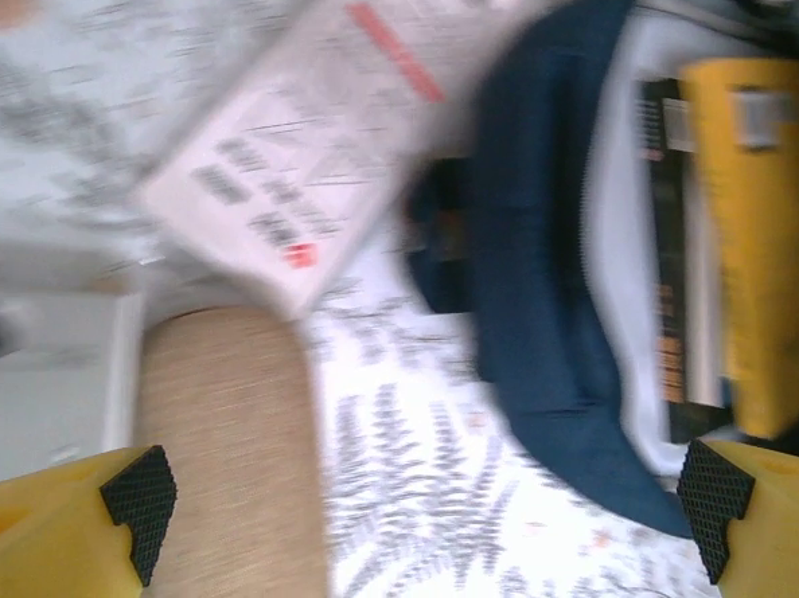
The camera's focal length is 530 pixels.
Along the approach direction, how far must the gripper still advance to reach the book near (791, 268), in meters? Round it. about 0.12 meters
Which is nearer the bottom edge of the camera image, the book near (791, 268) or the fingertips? the fingertips
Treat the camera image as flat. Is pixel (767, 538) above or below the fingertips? below
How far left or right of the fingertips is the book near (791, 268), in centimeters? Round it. 14 centimeters right
